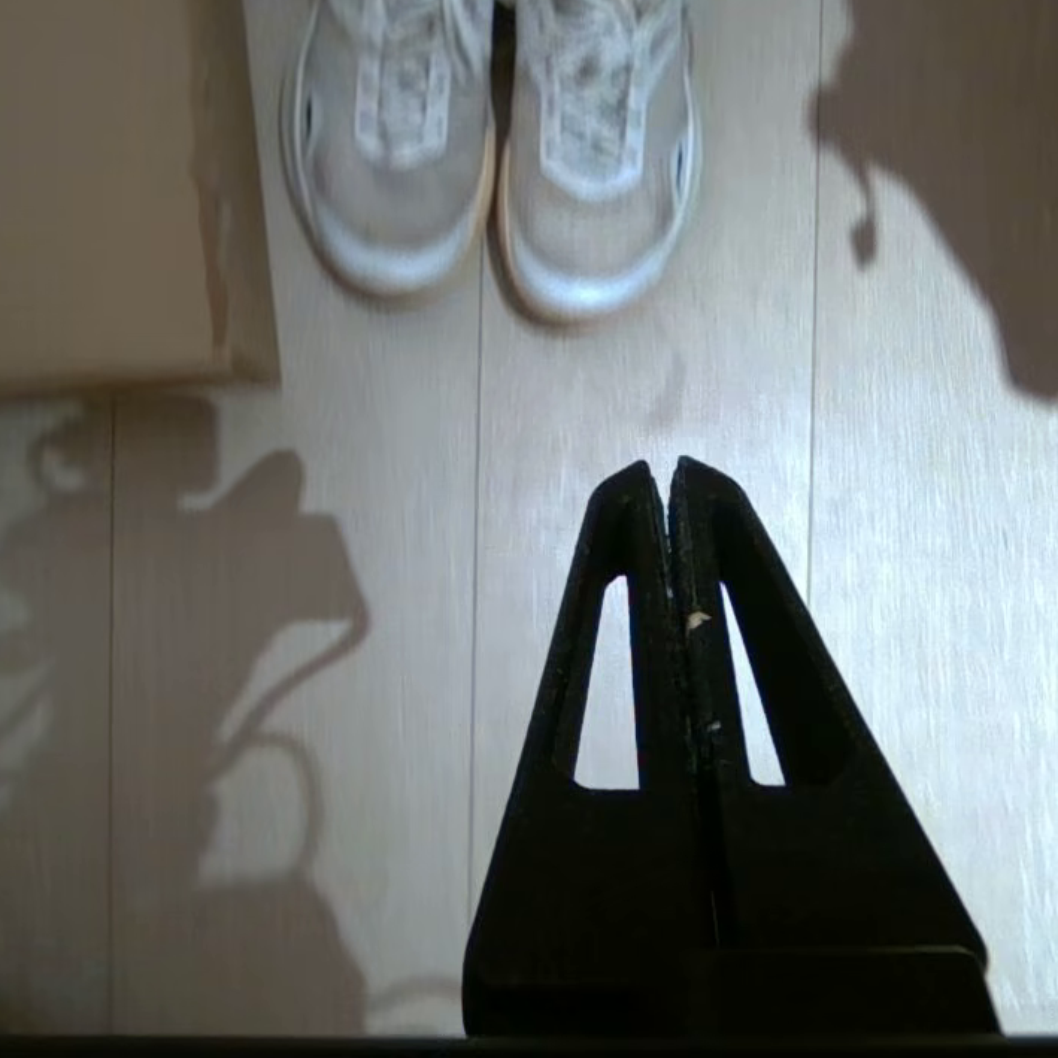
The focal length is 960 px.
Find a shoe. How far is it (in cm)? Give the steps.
Position in the image: (384, 90)
Endpoints: (282, 141), (493, 141)
Size in pixels = 493 - 282 = 211 px
Actual size: about 12.5 cm
Distance from the camera = focal length * actual size / size in pixels = 960 * 12.5 / 211 = 56.9 cm
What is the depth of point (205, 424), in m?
0.579
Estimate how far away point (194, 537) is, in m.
0.581
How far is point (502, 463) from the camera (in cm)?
60.9
